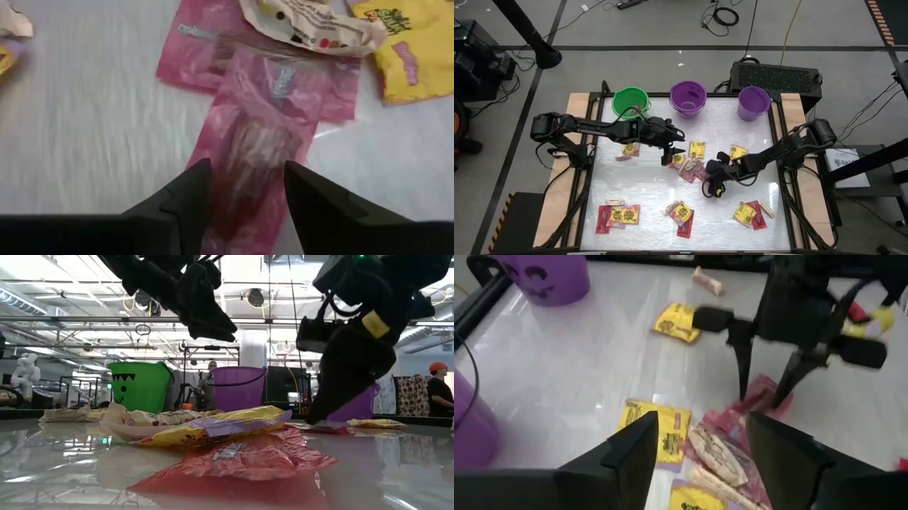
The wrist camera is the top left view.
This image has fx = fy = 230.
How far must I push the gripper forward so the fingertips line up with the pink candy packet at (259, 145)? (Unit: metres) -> 0.009 m
